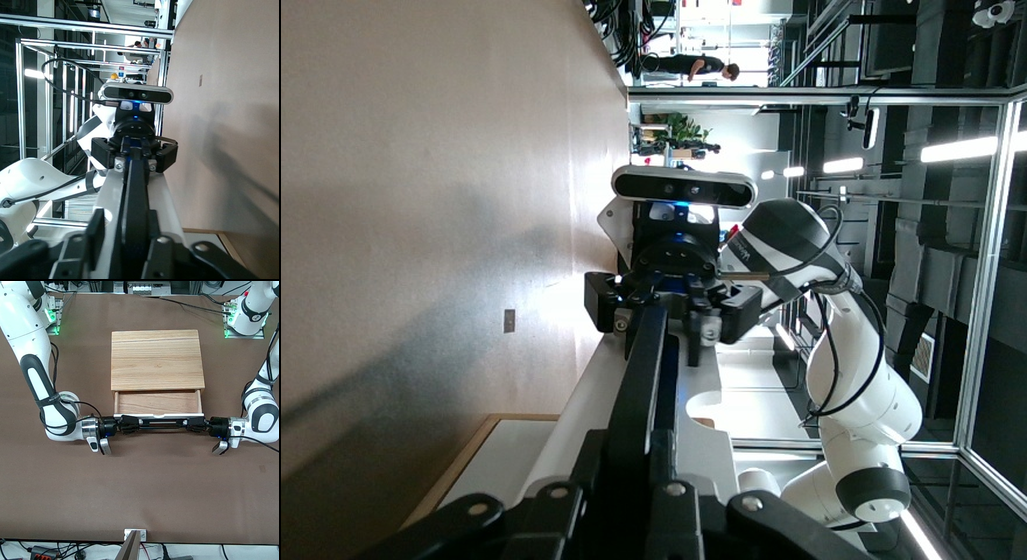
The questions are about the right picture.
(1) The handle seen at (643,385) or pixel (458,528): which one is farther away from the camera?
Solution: the handle seen at (643,385)
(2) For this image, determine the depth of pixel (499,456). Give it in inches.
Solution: about 15.4 in
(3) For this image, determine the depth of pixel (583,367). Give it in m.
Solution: about 0.842 m
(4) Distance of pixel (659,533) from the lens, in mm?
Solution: about 94 mm
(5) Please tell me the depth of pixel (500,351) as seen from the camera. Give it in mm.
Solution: about 445 mm
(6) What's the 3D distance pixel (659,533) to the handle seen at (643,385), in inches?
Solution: about 2.8 in
